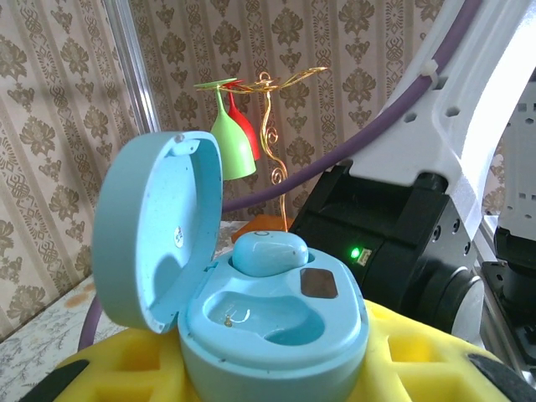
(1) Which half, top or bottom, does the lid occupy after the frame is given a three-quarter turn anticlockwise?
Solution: top
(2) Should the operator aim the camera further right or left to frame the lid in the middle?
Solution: left
